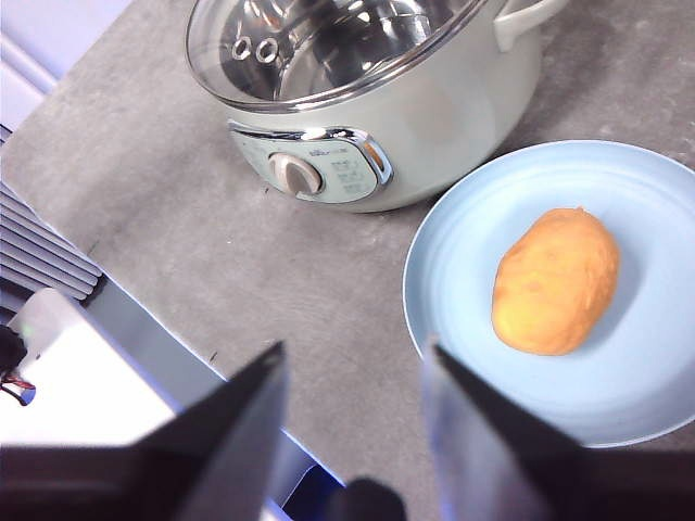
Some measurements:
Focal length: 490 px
Q: Which has the lower depth value, the potato or the plate?
A: The potato.
Q: how long is the thing, the potato
Answer in centimeters. A rough figure will do.
A: 9 cm.
Q: Estimate, in the real 3D scene, the distance from the potato at [557, 282] to the plate at [455, 262]. Answer in centimeters. A rough figure will do.
A: 9 cm.
Q: Could you estimate how far the steamer is from the camera in centimeters? A rough figure will do.
A: 31 cm.
